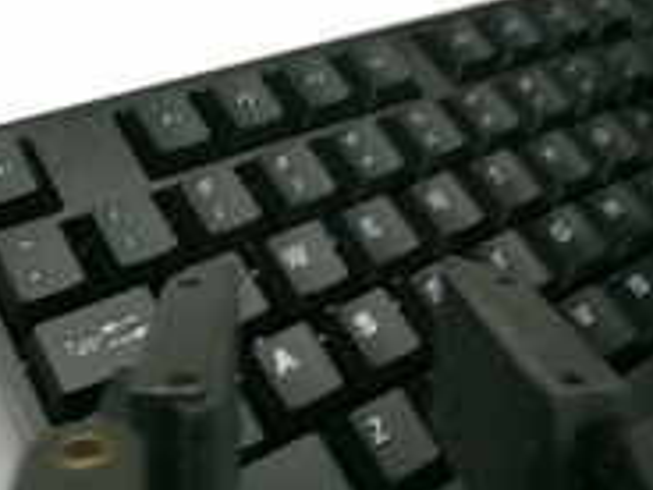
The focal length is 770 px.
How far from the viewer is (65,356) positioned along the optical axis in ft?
0.42

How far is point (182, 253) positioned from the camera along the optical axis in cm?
14.9

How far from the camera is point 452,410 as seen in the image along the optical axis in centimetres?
9.9

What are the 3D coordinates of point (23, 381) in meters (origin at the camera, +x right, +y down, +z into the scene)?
(-0.052, 0.023, 0.127)

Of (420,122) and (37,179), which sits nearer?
(37,179)

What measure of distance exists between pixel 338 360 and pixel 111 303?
1.75 inches

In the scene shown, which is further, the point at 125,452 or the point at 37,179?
the point at 37,179

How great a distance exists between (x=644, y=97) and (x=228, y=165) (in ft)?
0.42

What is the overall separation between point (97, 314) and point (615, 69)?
159mm

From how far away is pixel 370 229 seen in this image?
0.16m

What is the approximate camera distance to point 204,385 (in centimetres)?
7.3

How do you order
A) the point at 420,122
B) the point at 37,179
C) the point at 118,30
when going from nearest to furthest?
the point at 37,179 < the point at 420,122 < the point at 118,30

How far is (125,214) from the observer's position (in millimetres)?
148

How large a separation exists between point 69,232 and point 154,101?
1.44 inches

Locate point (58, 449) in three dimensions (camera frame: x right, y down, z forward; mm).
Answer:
(-24, 18, 66)

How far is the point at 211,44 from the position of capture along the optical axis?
0.21 m

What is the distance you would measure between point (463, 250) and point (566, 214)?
2.7 centimetres

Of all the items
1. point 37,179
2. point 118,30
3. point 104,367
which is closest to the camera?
point 104,367

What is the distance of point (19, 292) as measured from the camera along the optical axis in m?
0.13

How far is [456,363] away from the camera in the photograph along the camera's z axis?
9.7cm

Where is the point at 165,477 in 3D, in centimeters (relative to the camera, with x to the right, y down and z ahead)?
(-1.6, 2.2, 7.2)

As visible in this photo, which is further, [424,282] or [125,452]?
[424,282]

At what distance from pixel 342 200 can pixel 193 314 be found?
0.09 meters
